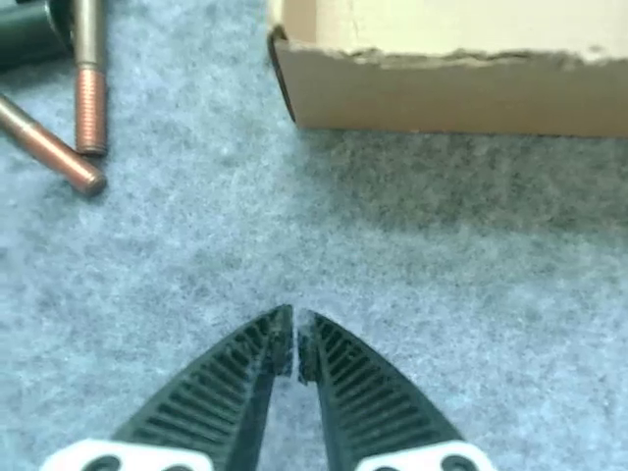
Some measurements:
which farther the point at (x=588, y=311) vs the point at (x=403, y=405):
The point at (x=588, y=311).
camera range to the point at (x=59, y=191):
147 mm.
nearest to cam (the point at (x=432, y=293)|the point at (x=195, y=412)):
The point at (x=195, y=412).
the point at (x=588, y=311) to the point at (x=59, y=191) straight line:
172 mm.
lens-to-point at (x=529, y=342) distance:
134 mm.
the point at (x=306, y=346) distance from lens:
114 mm.
